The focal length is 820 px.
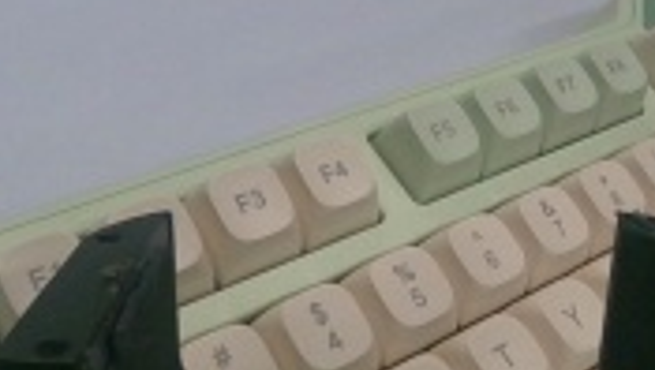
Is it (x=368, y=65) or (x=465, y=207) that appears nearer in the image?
(x=465, y=207)

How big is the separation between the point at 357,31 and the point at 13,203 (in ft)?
0.39

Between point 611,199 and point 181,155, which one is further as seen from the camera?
point 181,155

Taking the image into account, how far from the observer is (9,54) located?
212mm

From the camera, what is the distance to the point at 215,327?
5.38 inches

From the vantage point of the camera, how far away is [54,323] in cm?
7.4

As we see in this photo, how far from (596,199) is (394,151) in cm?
4.4

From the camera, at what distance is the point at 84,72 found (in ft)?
0.70

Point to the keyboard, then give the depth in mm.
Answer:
(567, 278), 162 mm

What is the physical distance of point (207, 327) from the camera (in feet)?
0.45

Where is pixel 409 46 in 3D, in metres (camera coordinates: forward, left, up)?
(0.253, -0.025, 0.042)

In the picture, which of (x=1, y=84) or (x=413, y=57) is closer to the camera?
(x=1, y=84)

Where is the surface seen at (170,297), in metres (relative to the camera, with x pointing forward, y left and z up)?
(0.095, 0.019, -0.013)

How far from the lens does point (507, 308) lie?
0.507 ft

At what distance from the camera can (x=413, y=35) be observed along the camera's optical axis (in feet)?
0.84

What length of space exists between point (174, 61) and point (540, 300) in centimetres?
12.2

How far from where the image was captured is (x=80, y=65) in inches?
8.49

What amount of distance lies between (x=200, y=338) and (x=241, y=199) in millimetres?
28
